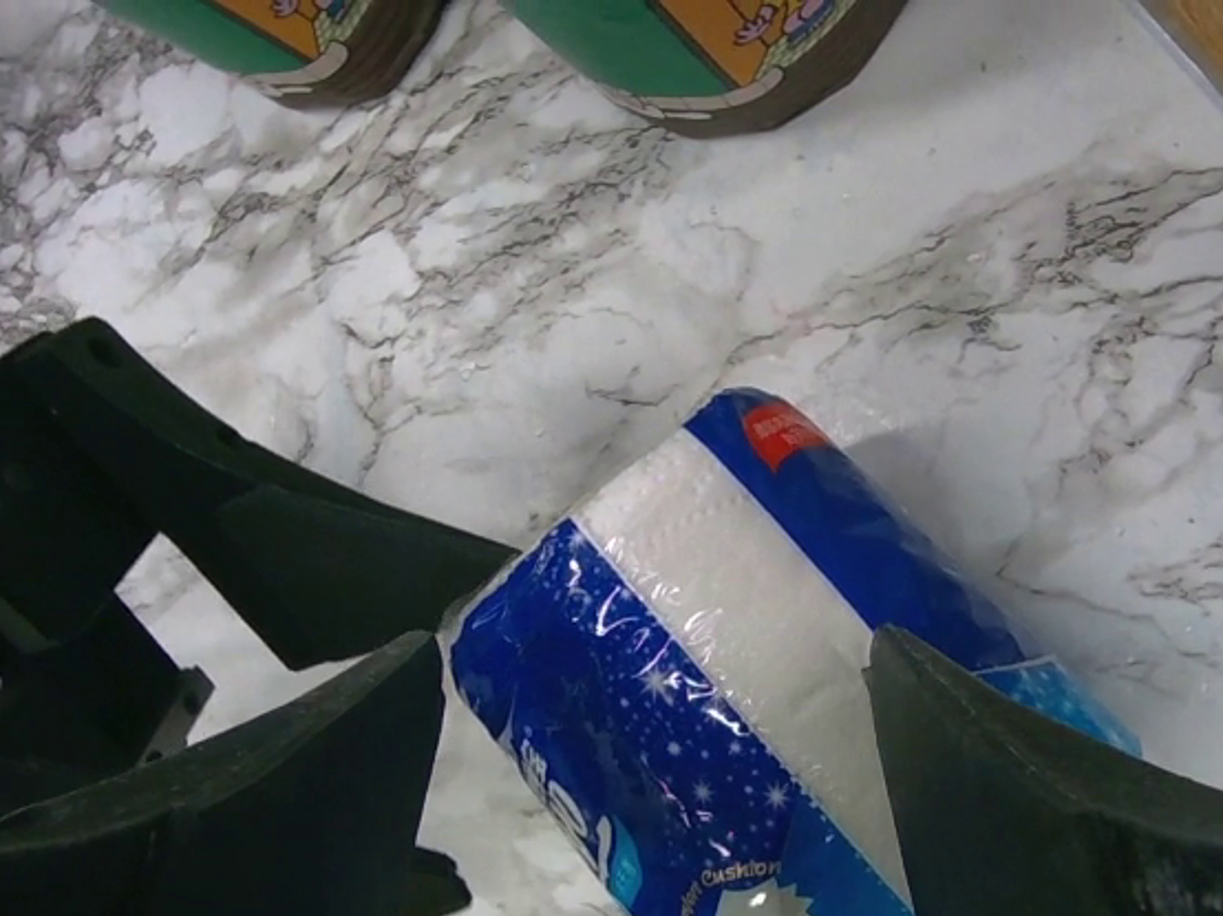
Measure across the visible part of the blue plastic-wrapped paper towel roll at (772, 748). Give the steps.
Actual span: about 8.9 cm
Endpoints: (622, 903), (951, 566)
Span in pixels = sqrt((951 - 622)^2 + (903 - 566)^2) = 471 px
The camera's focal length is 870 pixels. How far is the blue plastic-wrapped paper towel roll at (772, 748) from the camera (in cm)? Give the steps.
Distance = focal length * actual span / span in pixels = 870 * 8.9 / 471 = 16.4 cm
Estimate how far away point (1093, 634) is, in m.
0.221
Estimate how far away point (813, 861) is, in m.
0.145
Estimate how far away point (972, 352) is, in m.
0.231
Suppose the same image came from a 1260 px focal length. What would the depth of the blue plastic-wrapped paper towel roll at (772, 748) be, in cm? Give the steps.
Distance = focal length * actual span / span in pixels = 1260 * 8.9 / 471 = 23.8 cm
